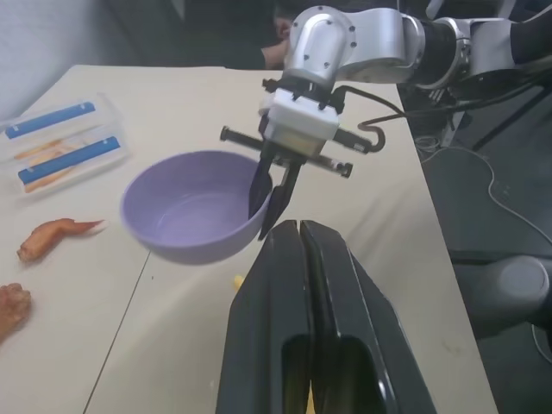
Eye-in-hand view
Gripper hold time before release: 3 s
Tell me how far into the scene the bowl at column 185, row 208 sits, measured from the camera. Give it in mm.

~334 millimetres

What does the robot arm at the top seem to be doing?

Handling a purple bowl

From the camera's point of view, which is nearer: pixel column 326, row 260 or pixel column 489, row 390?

Pixel column 326, row 260

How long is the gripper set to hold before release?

3 s

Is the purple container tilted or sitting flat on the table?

It's tilted, held up by the other arm's gripper.

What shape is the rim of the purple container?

The rim is round.

